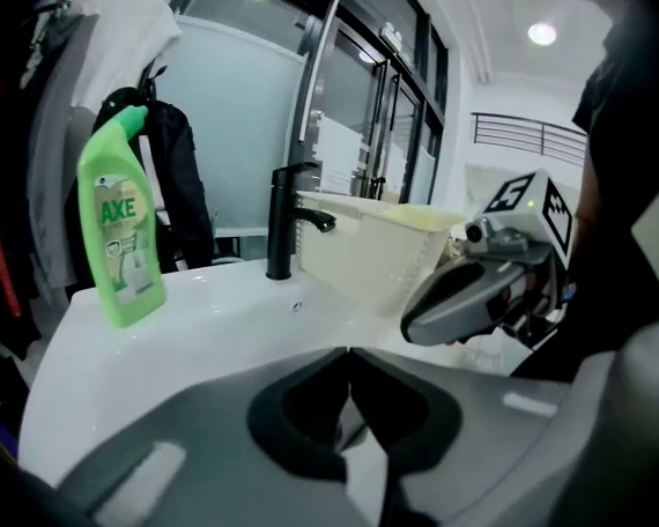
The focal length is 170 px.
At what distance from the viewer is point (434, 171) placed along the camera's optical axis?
2.49m

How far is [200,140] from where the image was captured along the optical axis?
2.224 ft

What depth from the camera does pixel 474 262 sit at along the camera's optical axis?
0.443 ft

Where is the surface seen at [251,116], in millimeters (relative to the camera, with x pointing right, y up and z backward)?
(-465, 840, -782)

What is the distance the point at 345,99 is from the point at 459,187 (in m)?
2.98

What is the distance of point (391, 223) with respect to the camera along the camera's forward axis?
18.2 cm

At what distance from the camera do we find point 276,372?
0.07 metres

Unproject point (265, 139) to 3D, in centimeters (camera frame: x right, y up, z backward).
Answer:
(-39.8, 74.4, -89.2)

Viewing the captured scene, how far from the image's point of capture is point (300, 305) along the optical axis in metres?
0.28

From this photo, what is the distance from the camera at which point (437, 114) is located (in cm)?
187.6

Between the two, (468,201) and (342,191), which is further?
(468,201)

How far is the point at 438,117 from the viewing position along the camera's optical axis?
1915 mm

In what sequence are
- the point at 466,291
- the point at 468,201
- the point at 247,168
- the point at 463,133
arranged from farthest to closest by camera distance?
the point at 468,201 → the point at 463,133 → the point at 247,168 → the point at 466,291

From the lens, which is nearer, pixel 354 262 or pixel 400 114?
pixel 354 262

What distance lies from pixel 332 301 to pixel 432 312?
0.22 m

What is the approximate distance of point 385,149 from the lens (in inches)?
58.23

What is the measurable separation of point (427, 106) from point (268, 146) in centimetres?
240.7

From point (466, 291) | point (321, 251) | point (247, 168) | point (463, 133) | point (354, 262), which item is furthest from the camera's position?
point (463, 133)

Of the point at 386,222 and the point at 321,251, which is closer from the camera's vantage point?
the point at 386,222

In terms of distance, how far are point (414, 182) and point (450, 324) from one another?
250.7 cm

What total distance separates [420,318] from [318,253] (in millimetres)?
199

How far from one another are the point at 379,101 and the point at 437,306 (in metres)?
1.94

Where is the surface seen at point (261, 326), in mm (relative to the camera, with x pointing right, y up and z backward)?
(-98, -91, -238)
